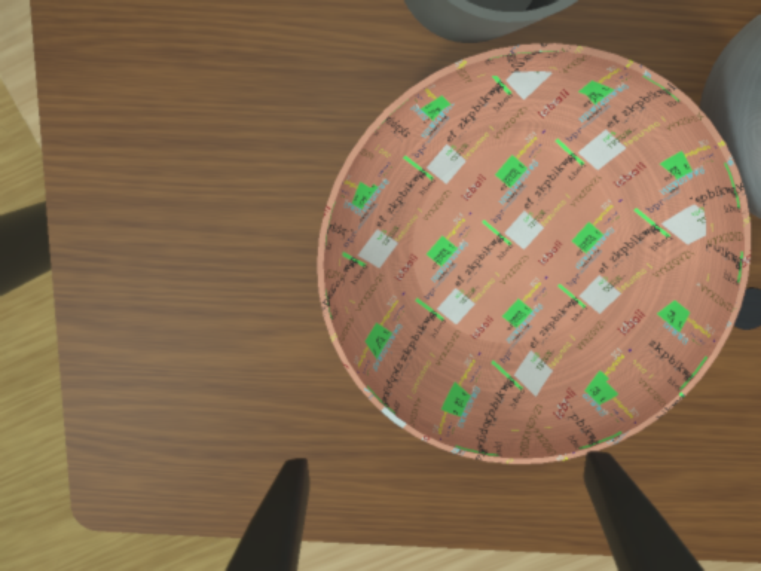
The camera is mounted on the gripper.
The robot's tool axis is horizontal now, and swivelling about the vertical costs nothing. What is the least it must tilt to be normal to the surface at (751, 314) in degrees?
90°
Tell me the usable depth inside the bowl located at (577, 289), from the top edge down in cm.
5 cm
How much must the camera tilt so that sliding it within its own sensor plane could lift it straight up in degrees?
74°
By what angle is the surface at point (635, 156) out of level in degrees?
38°
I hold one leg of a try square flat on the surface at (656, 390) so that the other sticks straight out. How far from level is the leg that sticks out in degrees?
21°
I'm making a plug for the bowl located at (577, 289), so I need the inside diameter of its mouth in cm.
18 cm
